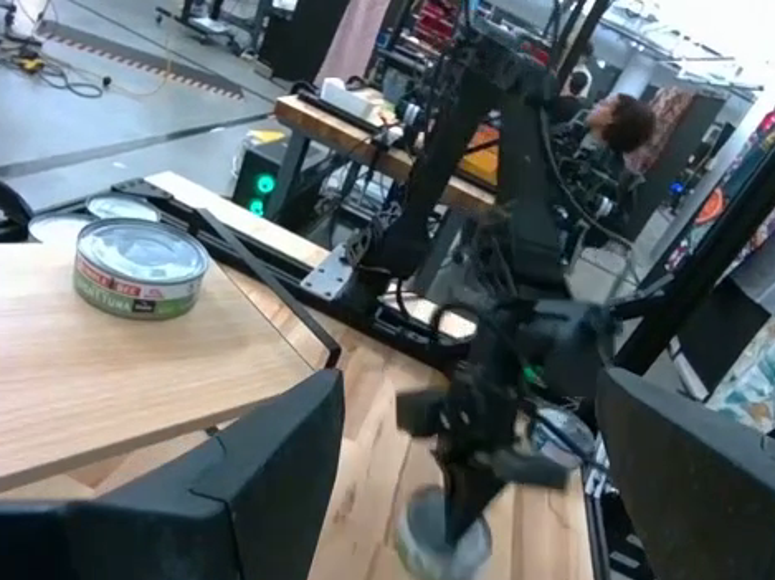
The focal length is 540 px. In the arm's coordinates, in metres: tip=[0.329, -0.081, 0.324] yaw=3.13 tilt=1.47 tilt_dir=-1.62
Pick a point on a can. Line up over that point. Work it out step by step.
Can: pixel (139, 271)
Going straight down, the gripper lands: below the picture
Offset right in the picture ≈ -0.153 m
Offset up in the picture ≈ 0.229 m
Picture right, in the arm's axes = (cos(yaw), sin(yaw)) = (cos(3.13), sin(3.13)) = (-1.000, 0.012)
Picture up, in the arm's axes = (-sin(yaw), cos(yaw)) = (-0.012, -1.000)
Move = offset right * picture right + offset up * picture up = -0.153 * (-1.000, 0.012) + 0.229 * (-0.012, -1.000) = (0.150, -0.231) m
New position = tip + move = (0.329, -0.081) + (0.150, -0.231) = (0.479, -0.312) m
Length of the move = sqrt(0.150^2 + (-0.231)^2) = 0.275 m
Lined up already (within 0.02 m)? 0.275 >= 0.02, so no
